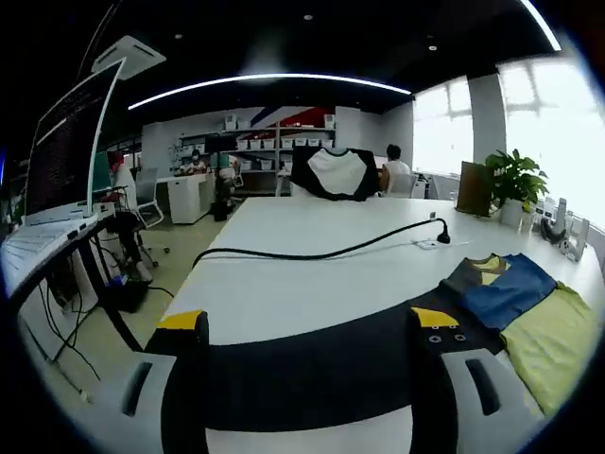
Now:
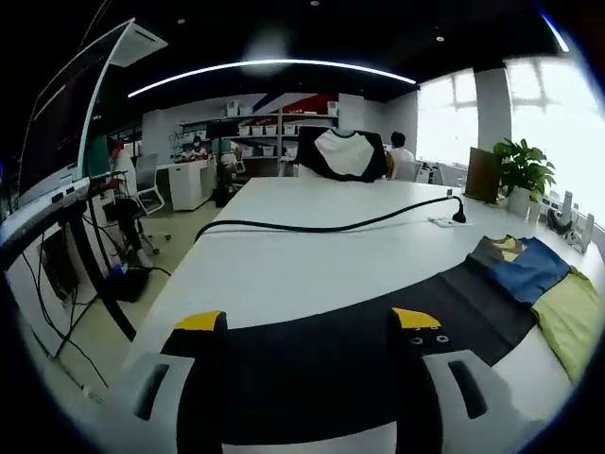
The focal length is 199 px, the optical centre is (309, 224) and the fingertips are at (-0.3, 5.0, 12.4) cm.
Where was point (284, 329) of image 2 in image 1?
[266, 346]
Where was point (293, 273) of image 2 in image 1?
[278, 299]
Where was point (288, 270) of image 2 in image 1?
[275, 295]
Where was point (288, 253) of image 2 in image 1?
[276, 279]
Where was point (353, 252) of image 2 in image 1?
[333, 278]
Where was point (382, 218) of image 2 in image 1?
[366, 243]
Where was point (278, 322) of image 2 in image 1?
[259, 341]
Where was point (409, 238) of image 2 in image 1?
[388, 264]
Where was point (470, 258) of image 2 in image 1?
[443, 284]
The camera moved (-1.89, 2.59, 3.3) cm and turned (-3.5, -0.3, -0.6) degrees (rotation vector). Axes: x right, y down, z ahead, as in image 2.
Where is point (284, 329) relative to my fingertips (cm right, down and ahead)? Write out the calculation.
Match in image 1: (266, 346)
Lens distortion: too large to triangulate
Estimated depth ≈ 12.9 cm
Right of the camera ≈ -1.8 cm
Down from the camera ≈ 7.7 cm
Offset = (right, down, depth) - fingertips = (-1.8, 7.7, 12.9) - (-0.3, 5.0, 12.4) = (-1.5, 2.7, 0.5) cm
Would the fingertips close on that exact spot? no
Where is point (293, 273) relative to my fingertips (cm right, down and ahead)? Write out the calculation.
Match in image 1: (278, 299)
Lens distortion: too large to triangulate
Estimated depth ≈ 19.8 cm
Right of the camera ≈ -1.6 cm
Down from the camera ≈ 5.1 cm
Offset = (right, down, depth) - fingertips = (-1.6, 5.1, 19.8) - (-0.3, 5.0, 12.4) = (-1.3, 0.1, 7.4) cm
Would the fingertips close on that exact spot? no
